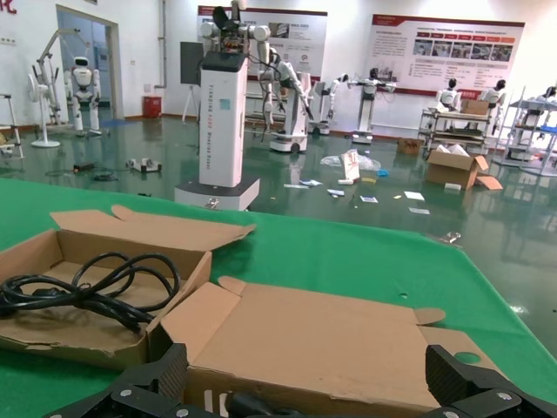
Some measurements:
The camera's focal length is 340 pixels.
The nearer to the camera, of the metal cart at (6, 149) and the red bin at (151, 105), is the metal cart.
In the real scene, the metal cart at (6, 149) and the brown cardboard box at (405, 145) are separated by six hundred five centimetres, point to point.
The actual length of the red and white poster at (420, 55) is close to two hundred fifty-two centimetres.
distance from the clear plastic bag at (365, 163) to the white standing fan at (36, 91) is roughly four hundred eighty-four centimetres
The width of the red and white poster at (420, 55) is one hundred seventeen centimetres.
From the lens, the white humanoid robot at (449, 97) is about six hundred sixteen centimetres away.
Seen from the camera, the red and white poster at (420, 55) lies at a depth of six hundred thirty centimetres.
